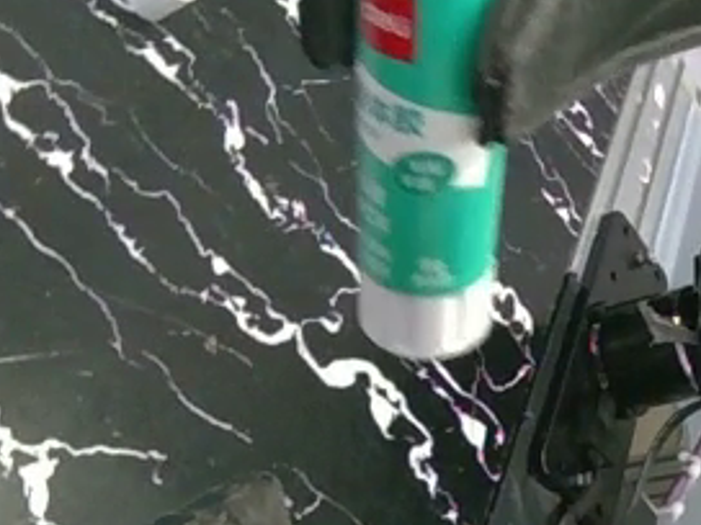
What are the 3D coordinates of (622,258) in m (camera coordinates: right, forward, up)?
(0.165, 0.662, 0.003)

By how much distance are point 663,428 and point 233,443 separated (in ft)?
0.916

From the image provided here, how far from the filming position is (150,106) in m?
0.442

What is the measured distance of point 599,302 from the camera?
24.51 inches

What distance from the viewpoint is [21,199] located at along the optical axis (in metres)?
0.393

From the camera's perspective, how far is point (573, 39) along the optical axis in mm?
140

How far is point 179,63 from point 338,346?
12.8 cm

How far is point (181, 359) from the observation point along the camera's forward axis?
41.9cm

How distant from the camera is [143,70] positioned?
44.5 cm

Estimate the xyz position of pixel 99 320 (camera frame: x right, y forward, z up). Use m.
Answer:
(-0.082, 0.401, -0.021)

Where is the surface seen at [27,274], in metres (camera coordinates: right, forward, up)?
(-0.100, 0.386, -0.005)

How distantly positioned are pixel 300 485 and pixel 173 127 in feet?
0.473

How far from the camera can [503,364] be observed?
561 millimetres

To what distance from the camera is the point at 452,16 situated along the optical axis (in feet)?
0.418

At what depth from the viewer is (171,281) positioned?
1.400 feet
